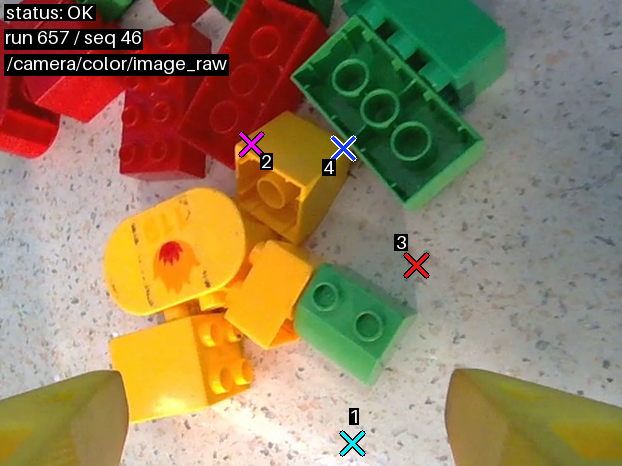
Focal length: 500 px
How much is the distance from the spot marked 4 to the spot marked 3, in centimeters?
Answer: 4.9 cm
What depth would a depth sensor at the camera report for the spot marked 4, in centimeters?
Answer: 17.6 cm
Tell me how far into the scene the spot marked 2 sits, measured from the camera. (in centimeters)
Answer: 17.2 cm
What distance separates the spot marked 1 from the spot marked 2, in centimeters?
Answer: 11.3 cm
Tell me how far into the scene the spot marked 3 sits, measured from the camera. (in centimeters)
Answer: 17.9 cm
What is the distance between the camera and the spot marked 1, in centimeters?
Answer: 18.2 cm
